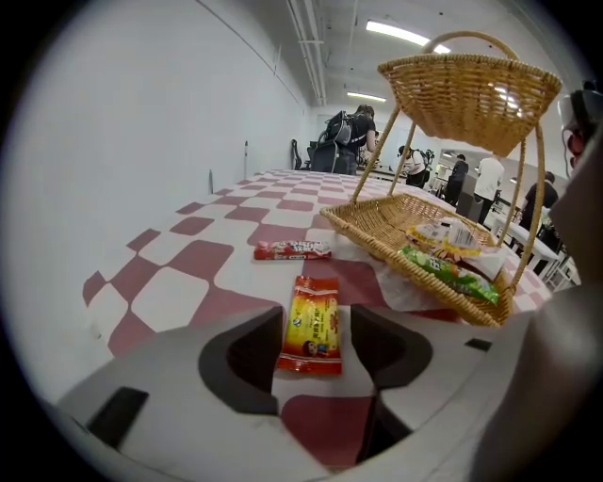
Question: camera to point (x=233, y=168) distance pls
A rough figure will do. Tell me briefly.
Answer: Depth: 1.24 meters.

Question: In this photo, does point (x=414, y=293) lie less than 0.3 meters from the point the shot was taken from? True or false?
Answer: True.

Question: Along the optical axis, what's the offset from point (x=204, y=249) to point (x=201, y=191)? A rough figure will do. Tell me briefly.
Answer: Roughly 0.75 meters farther from the camera.

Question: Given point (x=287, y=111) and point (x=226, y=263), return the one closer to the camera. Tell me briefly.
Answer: Point (x=226, y=263), I think.

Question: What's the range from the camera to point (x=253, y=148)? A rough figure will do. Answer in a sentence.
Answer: The depth is 1.52 meters.

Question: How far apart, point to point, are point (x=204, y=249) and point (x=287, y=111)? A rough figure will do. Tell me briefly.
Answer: 3.24 meters

